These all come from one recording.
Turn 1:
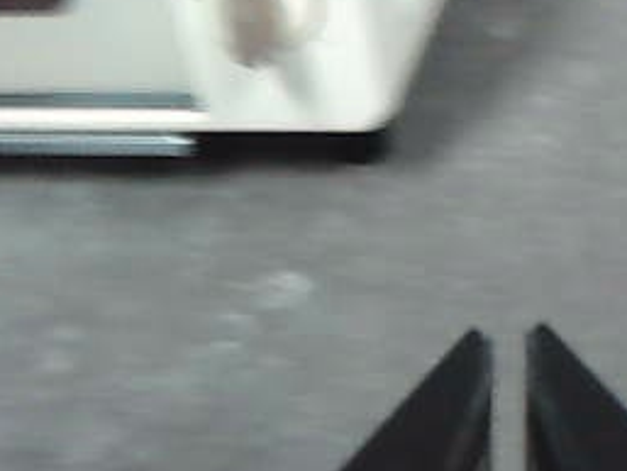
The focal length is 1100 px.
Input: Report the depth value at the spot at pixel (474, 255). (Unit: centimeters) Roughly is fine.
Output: 35
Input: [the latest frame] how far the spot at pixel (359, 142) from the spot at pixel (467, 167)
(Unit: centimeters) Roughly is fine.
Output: 4
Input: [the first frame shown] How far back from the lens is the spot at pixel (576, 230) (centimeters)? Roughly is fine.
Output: 35
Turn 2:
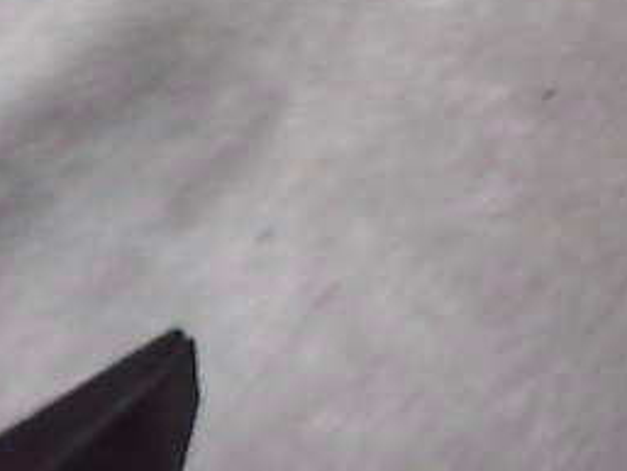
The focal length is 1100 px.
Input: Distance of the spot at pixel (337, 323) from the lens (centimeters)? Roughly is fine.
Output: 40
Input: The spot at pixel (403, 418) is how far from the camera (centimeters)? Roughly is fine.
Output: 37
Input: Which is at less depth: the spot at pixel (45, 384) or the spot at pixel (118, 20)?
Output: spot at pixel (45, 384)
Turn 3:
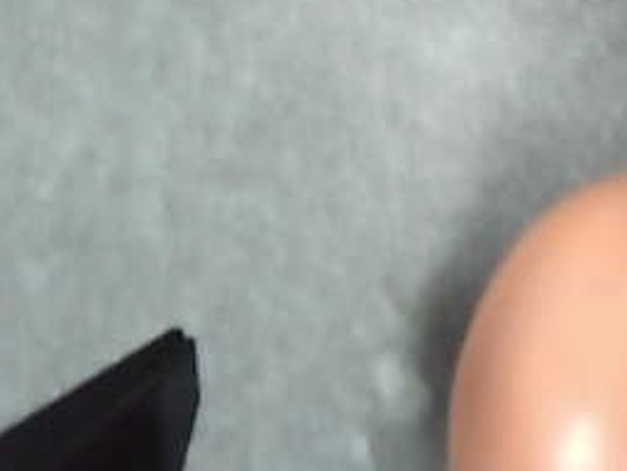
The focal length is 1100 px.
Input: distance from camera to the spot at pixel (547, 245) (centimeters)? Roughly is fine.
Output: 14
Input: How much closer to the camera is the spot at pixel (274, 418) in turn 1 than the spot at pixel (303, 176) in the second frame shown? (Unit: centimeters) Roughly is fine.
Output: 14
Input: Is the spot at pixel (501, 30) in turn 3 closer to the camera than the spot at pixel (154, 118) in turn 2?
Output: yes
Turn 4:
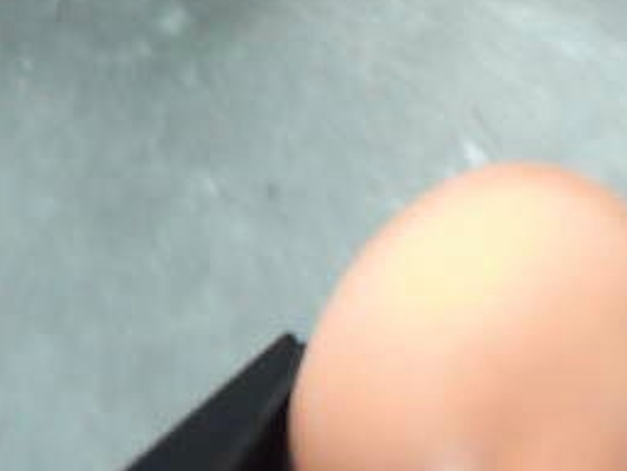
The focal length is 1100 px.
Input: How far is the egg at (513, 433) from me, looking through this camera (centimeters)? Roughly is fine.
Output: 9
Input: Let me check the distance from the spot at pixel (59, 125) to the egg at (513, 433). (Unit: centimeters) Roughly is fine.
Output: 33
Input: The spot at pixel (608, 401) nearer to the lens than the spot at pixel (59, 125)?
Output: yes
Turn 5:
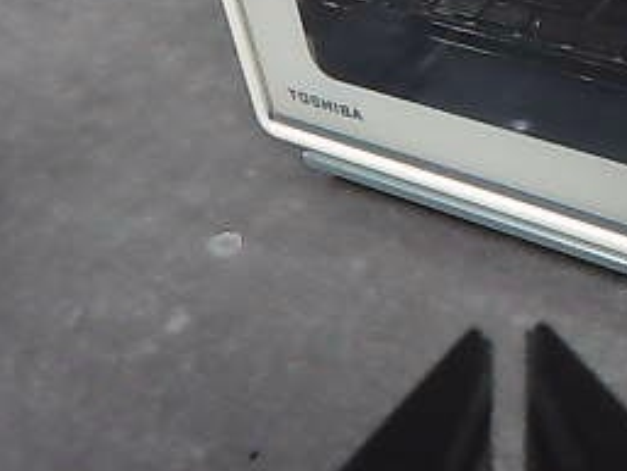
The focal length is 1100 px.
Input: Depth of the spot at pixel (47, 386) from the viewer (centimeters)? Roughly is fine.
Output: 47
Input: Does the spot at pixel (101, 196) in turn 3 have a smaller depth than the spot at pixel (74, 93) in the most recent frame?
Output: yes
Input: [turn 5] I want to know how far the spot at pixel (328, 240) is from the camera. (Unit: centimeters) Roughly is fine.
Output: 50
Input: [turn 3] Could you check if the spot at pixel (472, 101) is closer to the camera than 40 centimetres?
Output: yes
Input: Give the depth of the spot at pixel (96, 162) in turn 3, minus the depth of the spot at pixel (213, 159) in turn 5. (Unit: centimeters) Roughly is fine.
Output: -36
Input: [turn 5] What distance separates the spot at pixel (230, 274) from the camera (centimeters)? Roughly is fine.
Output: 50
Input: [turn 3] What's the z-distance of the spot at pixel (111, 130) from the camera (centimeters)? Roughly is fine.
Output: 20
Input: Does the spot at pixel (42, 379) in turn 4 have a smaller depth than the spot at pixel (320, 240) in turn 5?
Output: yes
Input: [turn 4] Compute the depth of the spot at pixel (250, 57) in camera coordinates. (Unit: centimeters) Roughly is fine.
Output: 39
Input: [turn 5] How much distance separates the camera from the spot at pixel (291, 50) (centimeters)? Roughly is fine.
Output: 48
